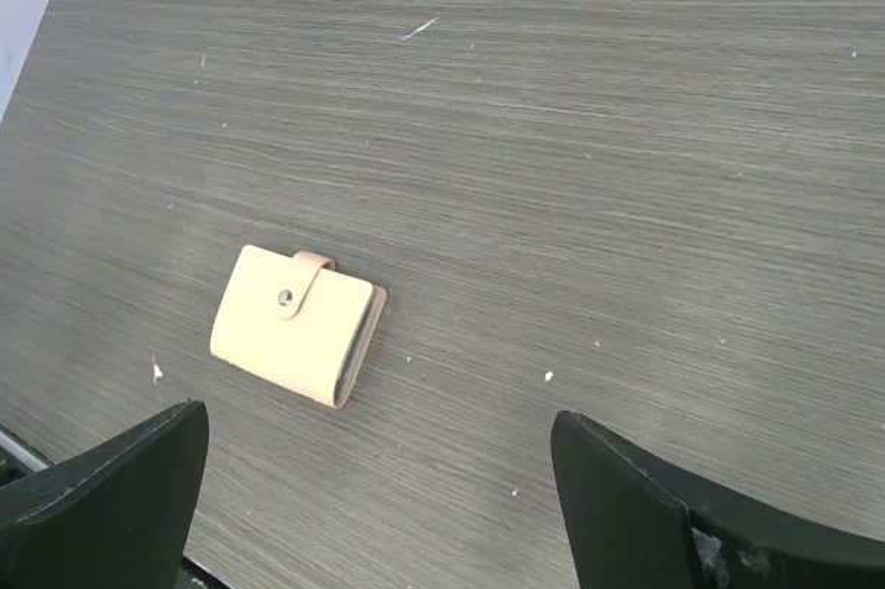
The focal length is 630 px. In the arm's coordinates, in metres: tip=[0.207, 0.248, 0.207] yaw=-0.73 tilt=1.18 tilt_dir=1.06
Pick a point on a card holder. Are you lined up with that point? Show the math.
Card holder: at (297, 310)
Spot straight below the gripper: (562, 470)
Error right in the image ≈ -0.143 m
Error up in the image ≈ 0.095 m
Image right, in the arm's axes = (cos(yaw), sin(yaw)) = (cos(-0.73), sin(-0.73)) = (0.745, -0.667)
Image up, in the arm's axes = (-sin(yaw), cos(yaw)) = (0.667, 0.745)
Move = error right × image right + error up × image up = -0.143 × (0.745, -0.667) + 0.095 × (0.667, 0.745) = (-0.043, 0.166) m
New position = tip + move = (0.207, 0.248) + (-0.043, 0.166) = (0.164, 0.414) m
Length of the move = √((-0.043)² + 0.166²) = 0.171 m
Lined up (within 0.02 m)? 0.171 ≥ 0.02, so no
